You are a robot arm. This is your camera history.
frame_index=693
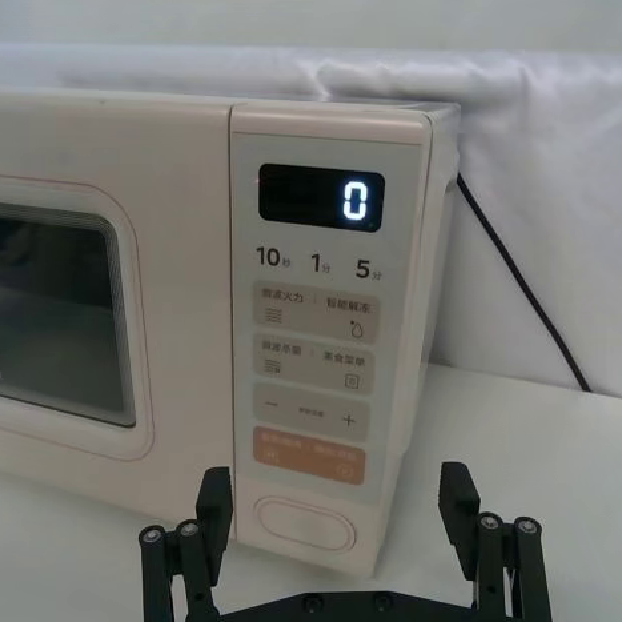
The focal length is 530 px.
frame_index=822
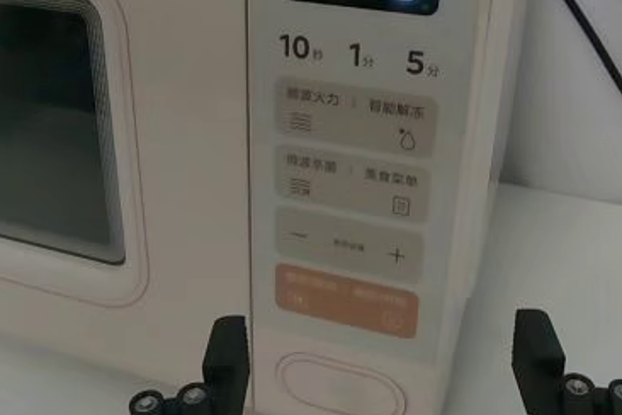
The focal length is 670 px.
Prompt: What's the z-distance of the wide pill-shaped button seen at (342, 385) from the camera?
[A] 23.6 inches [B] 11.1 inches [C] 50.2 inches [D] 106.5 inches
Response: B

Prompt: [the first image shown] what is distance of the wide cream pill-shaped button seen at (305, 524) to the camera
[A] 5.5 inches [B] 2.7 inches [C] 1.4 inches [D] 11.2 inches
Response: D

